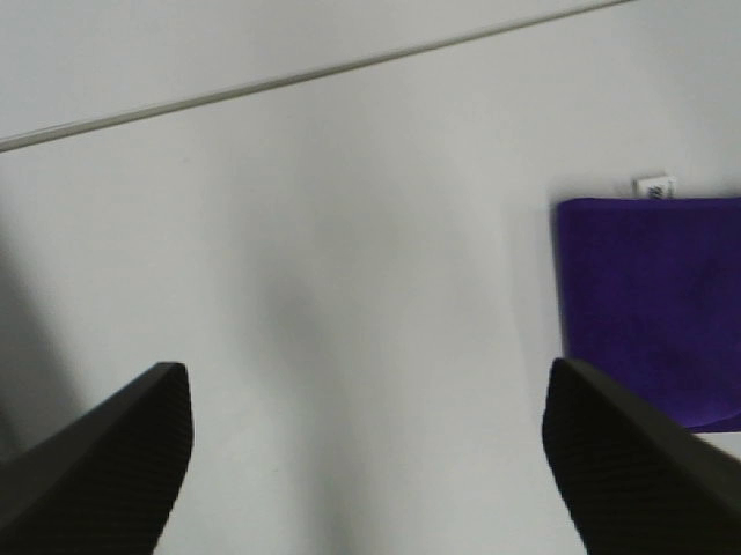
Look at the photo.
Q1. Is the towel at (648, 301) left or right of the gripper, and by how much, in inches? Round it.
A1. 7 to the right

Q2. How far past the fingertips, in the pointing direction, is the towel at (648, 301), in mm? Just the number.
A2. 222

